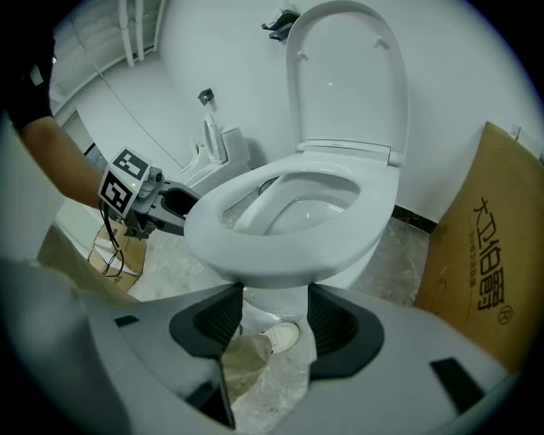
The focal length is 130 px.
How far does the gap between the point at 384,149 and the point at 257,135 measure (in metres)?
1.048

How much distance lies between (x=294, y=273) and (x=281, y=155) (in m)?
1.106

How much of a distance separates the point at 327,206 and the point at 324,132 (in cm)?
28.1

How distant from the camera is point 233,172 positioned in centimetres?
107.6

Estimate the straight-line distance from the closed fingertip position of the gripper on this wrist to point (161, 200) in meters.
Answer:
0.231

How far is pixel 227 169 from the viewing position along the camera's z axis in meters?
1.027

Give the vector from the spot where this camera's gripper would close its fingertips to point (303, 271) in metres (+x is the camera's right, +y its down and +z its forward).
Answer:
(0.032, -0.010, -0.005)

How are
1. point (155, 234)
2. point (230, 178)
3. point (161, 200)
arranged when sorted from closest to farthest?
point (161, 200) < point (230, 178) < point (155, 234)

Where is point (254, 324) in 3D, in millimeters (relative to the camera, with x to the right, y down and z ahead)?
(-98, 515, 533)

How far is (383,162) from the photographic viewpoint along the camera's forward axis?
29.4 cm

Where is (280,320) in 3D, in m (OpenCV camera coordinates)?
(0.027, 0.470, 0.513)

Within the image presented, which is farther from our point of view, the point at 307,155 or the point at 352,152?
the point at 307,155

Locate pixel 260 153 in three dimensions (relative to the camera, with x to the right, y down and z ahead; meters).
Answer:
(-0.139, -0.683, 1.205)

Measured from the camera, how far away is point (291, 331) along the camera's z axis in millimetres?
448

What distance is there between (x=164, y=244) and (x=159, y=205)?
1601mm

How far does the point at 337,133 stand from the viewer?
373mm

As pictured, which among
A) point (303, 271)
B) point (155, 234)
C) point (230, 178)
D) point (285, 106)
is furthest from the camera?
point (155, 234)

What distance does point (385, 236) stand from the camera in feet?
1.938

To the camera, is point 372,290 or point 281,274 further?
point 372,290

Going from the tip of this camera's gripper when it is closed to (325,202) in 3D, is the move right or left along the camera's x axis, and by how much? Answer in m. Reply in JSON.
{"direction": "right", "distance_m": 0.204}

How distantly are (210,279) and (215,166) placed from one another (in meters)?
0.986

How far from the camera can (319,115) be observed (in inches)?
14.61

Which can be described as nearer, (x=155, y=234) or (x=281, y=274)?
(x=281, y=274)

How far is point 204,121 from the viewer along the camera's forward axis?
2.870 feet

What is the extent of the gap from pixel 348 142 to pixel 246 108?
0.970 meters

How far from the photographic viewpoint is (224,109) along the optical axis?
1.024 metres

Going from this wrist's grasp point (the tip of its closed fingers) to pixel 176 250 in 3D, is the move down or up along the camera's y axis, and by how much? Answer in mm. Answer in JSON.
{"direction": "down", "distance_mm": 249}
